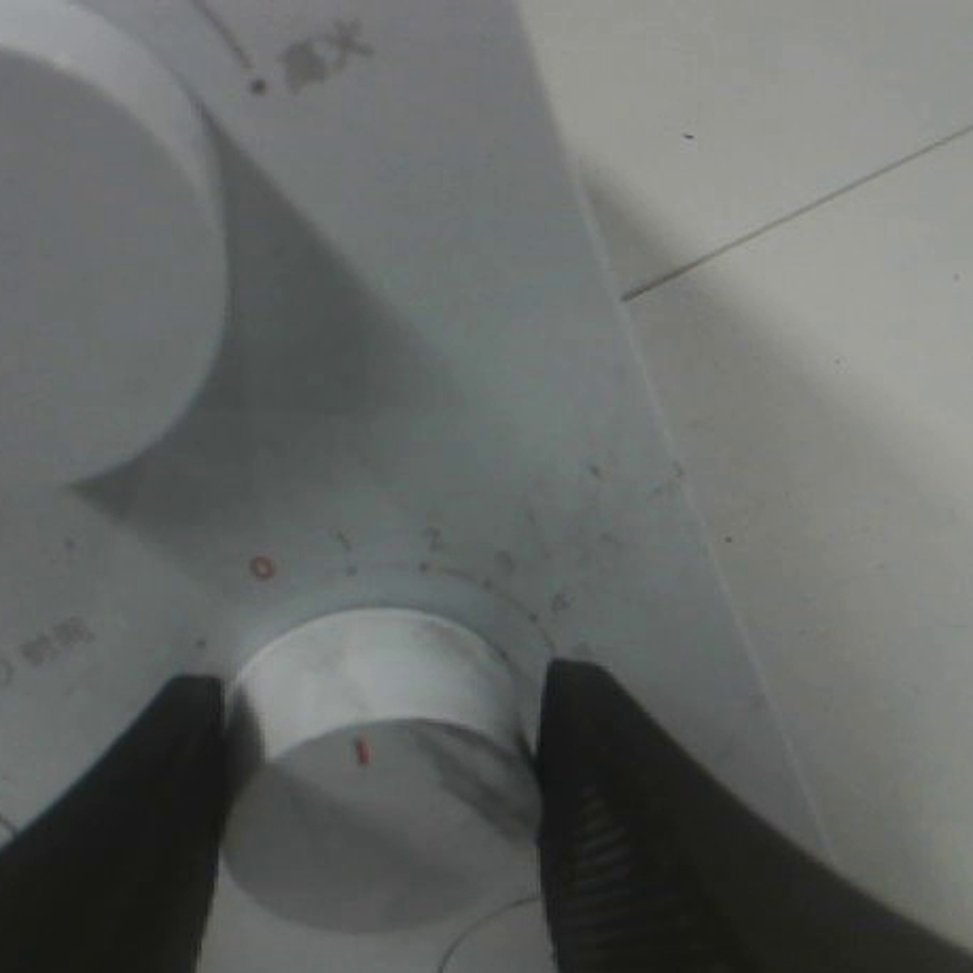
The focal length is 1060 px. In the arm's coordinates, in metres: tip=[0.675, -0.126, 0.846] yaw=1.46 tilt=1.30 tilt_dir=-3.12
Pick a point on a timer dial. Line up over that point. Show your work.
Timer dial: pixel (369, 827)
Where the gripper would land: (375, 743)
Error right in the picture ≈ -0.001 m
Error up in the picture ≈ -0.010 m
Picture right, in the arm's axes = (cos(yaw), sin(yaw)) = (cos(1.46), sin(1.46)) = (0.111, 0.994)
Picture up, in the arm's axes = (-sin(yaw), cos(yaw)) = (-0.994, 0.111)
Move = error right × picture right + error up × picture up = -0.001 × (0.111, 0.994) + (-0.010) × (-0.994, 0.111) = (0.010, -0.002) m
Target = tip + move = (0.675, -0.126) + (0.010, -0.002) = (0.685, -0.128) m
Length of the move = √(0.010² + (-0.002)²) = 0.010 m
Lined up already (within 0.02 m)? 0.010 < 0.02, so yes
